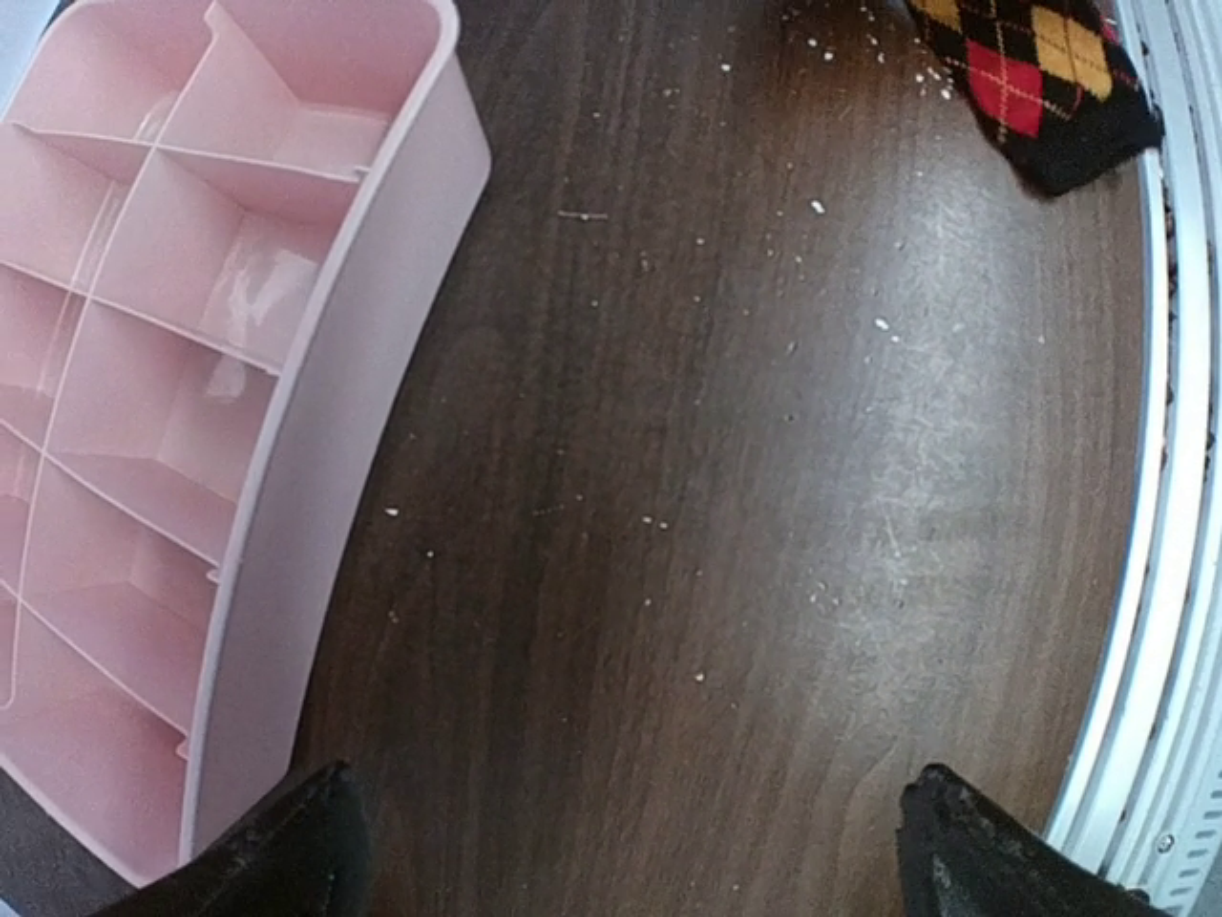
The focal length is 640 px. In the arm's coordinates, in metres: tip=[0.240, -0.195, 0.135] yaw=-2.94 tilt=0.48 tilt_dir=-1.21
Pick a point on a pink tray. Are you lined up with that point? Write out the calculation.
Pink tray: pixel (342, 421)
Going straight down, the gripper lands at: (664, 648)
Gap right in the picture ≈ -0.096 m
Gap up in the picture ≈ 0.075 m
Picture right, in the arm's axes = (cos(yaw), sin(yaw)) = (cos(-2.94), sin(-2.94)) = (-0.980, -0.200)
Picture up, in the arm's axes = (-sin(yaw), cos(yaw)) = (0.200, -0.980)
Move = gap right · picture right + gap up · picture up = -0.096 · (-0.980, -0.200) + 0.075 · (0.200, -0.980) = (0.109, -0.054) m
Target = tip + move = (0.240, -0.195) + (0.109, -0.054) = (0.349, -0.249) m
Length of the move = √(0.109² + (-0.054)²) = 0.122 m
Lined up (within 0.02 m)? 0.122 ≥ 0.02, so no
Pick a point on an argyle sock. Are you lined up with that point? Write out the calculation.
Argyle sock: pixel (1041, 75)
Going straight down, the gripper lands at: (664, 648)
Gap right in the picture ≈ 0.162 m
Gap up in the picture ≈ 0.227 m
Picture right, in the arm's axes = (cos(yaw), sin(yaw)) = (cos(-2.94), sin(-2.94)) = (-0.980, -0.200)
Picture up, in the arm's axes = (-sin(yaw), cos(yaw)) = (0.200, -0.980)
Move = gap right · picture right + gap up · picture up = 0.162 · (-0.980, -0.200) + 0.227 · (0.200, -0.980) = (-0.113, -0.255) m
Target = tip + move = (0.240, -0.195) + (-0.113, -0.255) = (0.127, -0.450) m
Length of the move = √((-0.113)² + (-0.255)²) = 0.279 m
Lined up (within 0.02 m)? 0.279 ≥ 0.02, so no
